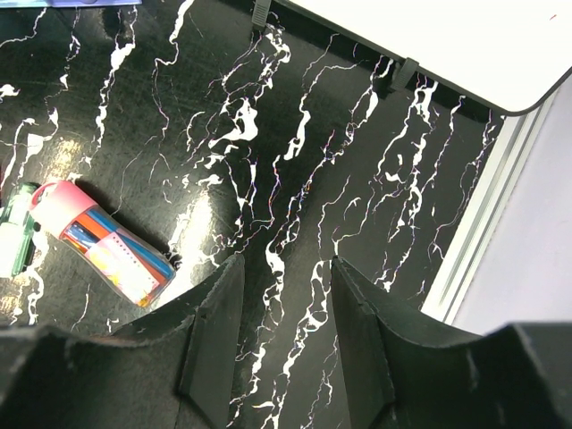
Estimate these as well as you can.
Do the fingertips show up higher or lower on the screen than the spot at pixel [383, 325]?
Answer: Higher
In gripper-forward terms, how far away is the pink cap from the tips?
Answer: About 11.4 cm
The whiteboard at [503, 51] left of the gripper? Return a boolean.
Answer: False
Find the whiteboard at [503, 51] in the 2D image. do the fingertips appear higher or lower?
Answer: Lower
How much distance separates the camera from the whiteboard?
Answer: About 31.6 cm
